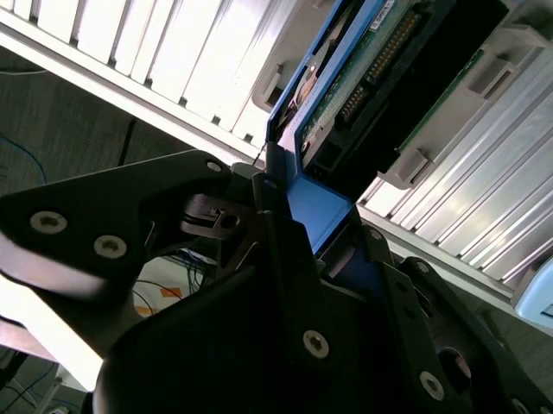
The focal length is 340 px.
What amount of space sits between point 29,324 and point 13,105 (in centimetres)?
153.2

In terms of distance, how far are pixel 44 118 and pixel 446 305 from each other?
4.957 ft

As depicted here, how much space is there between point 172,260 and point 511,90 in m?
1.29

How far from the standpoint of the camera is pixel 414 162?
36.7cm

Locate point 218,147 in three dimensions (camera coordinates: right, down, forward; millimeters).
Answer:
(-65, -66, 391)

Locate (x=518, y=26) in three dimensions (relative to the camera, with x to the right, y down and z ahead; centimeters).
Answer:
(21.0, -15.5, 29.3)

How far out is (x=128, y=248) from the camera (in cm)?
7.0

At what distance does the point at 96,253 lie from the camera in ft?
0.22

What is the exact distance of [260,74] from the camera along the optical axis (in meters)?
0.35

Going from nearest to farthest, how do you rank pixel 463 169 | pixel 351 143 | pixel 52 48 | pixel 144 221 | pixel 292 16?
pixel 144 221
pixel 351 143
pixel 292 16
pixel 52 48
pixel 463 169

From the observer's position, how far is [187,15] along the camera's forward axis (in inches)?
12.73

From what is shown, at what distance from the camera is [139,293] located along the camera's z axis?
1.50m

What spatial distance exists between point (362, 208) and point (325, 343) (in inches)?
14.45

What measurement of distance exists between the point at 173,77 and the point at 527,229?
459mm

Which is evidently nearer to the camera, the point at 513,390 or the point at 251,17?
the point at 513,390

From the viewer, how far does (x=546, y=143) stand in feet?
1.21

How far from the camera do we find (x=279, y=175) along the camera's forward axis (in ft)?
0.43

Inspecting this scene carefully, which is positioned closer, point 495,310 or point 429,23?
point 429,23

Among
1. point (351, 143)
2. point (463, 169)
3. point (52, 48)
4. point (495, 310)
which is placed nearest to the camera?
point (351, 143)

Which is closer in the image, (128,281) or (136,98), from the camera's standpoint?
(128,281)

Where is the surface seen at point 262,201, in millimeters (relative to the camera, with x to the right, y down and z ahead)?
(-4, -1, 103)

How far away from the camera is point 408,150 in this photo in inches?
14.67
